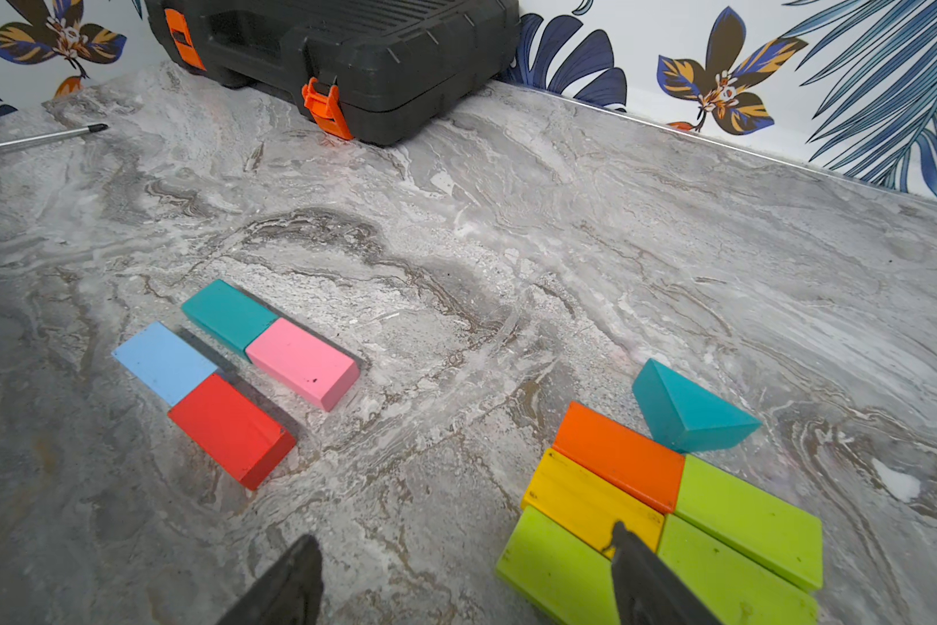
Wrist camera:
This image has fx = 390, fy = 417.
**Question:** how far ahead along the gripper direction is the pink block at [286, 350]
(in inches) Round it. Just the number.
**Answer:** 5

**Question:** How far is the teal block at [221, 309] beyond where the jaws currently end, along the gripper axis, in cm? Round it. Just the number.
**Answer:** 16

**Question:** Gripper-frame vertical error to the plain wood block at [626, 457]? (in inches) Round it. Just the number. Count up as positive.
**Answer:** -2

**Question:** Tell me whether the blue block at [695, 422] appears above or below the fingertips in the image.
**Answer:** above

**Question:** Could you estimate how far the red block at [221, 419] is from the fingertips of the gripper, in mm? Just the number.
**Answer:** 164

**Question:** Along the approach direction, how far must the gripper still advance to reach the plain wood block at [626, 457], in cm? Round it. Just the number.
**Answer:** 8

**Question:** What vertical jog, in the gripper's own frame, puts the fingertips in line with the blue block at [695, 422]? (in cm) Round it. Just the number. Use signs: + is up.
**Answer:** -3

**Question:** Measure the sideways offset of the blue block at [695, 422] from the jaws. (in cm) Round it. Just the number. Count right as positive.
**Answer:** 11

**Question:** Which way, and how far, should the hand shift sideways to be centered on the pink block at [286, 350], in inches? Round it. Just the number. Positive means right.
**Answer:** -4

